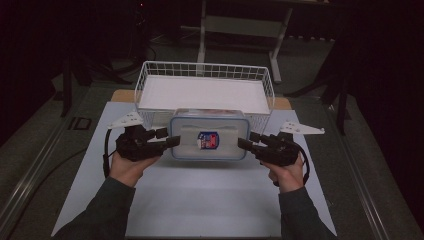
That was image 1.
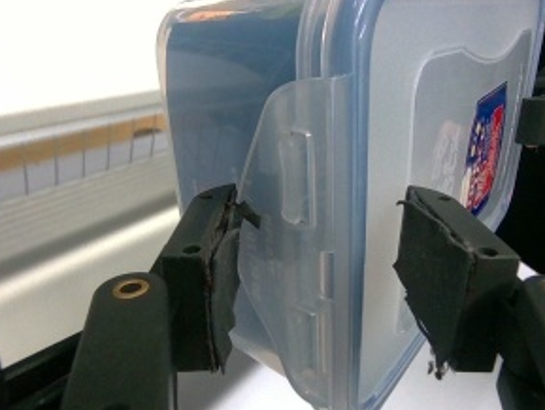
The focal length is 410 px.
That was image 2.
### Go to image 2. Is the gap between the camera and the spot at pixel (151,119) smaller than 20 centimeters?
No.

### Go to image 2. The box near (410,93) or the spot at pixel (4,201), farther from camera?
The spot at pixel (4,201).

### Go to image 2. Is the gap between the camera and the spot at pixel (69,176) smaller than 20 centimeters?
No.

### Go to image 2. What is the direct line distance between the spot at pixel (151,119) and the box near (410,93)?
Roughly 37.7 centimeters.

